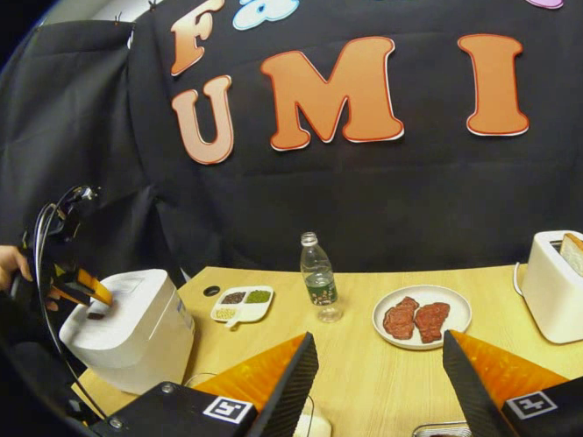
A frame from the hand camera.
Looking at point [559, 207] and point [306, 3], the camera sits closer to point [559, 207].
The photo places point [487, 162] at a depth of 0.527 m.
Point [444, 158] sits 0.575 m from the camera.
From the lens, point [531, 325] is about 0.347 m away.
